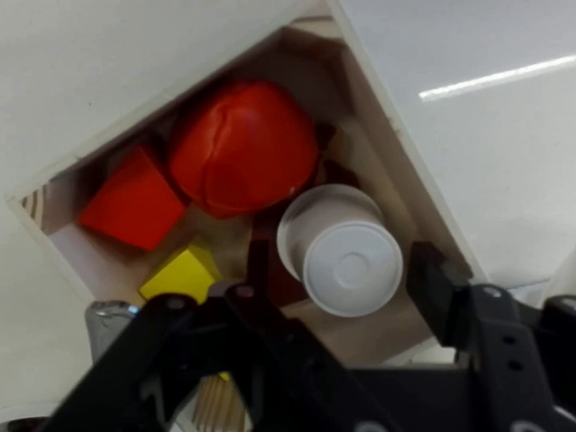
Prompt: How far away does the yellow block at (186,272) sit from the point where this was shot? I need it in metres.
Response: 0.186

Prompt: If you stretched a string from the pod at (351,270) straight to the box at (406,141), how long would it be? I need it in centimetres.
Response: 4.9

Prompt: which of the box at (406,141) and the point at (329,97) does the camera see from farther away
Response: point at (329,97)

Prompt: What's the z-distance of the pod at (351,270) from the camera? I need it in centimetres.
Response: 16.1

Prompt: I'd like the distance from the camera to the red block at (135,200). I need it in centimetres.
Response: 16.6

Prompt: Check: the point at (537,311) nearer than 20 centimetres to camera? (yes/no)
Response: Yes

